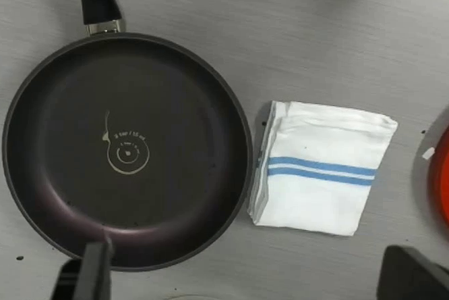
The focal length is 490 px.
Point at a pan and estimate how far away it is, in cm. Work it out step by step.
Position in the image: (127, 135)
Edge pixels: (36, 67), (217, 236)
Size in pixels = sqrt((217 - 36)^2 + (236 - 67)^2) = 248 px
Actual size ≈ 30.0 cm
Distance = focal length * actual size / size in pixels = 490 * 30.0 / 248 = 59.3 cm
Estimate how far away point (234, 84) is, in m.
0.610
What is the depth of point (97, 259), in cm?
14.4
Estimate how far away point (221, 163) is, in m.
0.630
